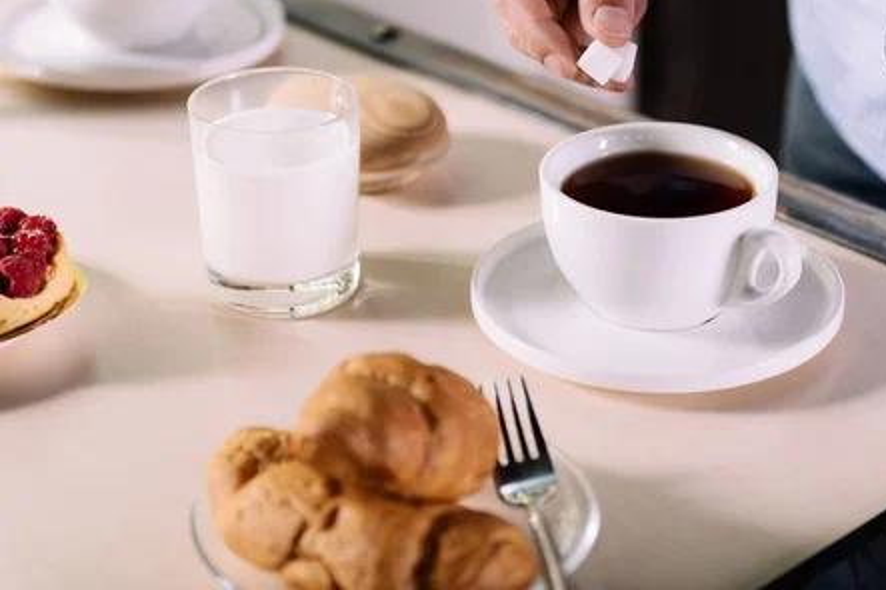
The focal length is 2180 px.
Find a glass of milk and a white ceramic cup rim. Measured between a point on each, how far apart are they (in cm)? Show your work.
Glass of milk: pixel (279, 189), depth ~ 87.2 cm
White ceramic cup rim: pixel (661, 127), depth ~ 91.4 cm
Difference in the image plane ~ 15.6 cm
Depth difference = 91.4 - 87.2 = 4.2 cm
Total distance = sqrt(difference in the image plane**2 + depth difference**2) = sqrt(15.6**2 + 4.2**2) = 16.2 cm
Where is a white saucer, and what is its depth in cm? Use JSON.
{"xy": [647, 357], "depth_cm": 84.8}
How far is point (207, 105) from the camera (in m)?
0.913
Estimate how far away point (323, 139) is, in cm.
89.6
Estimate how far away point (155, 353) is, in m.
0.860
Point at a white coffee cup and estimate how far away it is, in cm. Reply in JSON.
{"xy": [669, 247], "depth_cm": 83.4}
